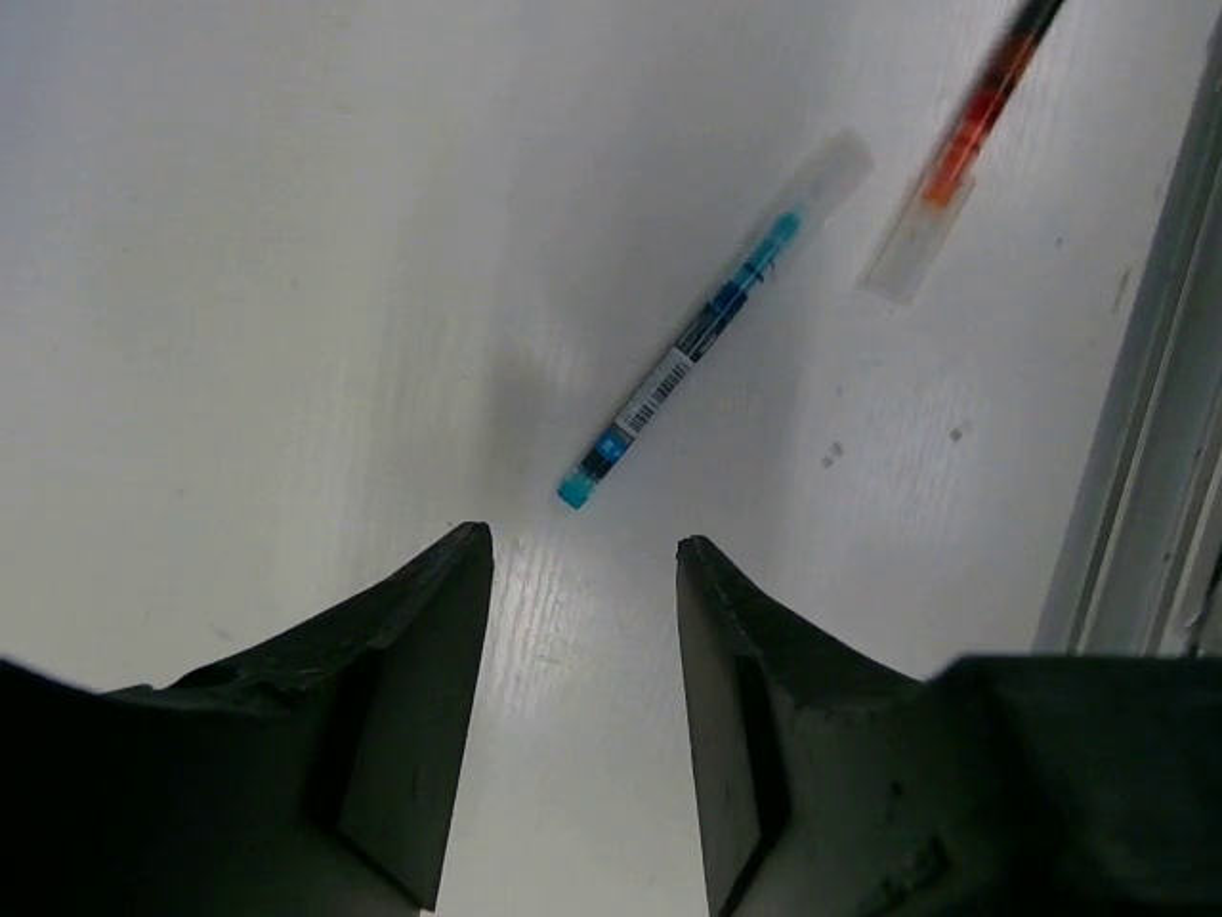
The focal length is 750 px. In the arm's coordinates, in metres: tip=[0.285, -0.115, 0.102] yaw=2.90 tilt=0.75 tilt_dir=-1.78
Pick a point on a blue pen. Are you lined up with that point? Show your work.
Blue pen: pixel (684, 362)
Spot straight below the gripper: (600, 480)
Gap right in the picture ≈ 0.025 m
Gap up in the picture ≈ 0.038 m
Picture right, in the arm's axes = (cos(yaw), sin(yaw)) = (cos(2.90), sin(2.90)) = (-0.971, 0.239)
Picture up, in the arm's axes = (-sin(yaw), cos(yaw)) = (-0.239, -0.971)
Move = gap right · picture right + gap up · picture up = 0.025 · (-0.971, 0.239) + 0.038 · (-0.239, -0.971) = (-0.033, -0.031) m
Goal = tip + move = (0.285, -0.115) + (-0.033, -0.031) = (0.252, -0.146) m
Distance to move = √((-0.033)² + (-0.031)²) = 0.045 m
Lined up (within 0.02 m)? 0.045 ≥ 0.02, so no
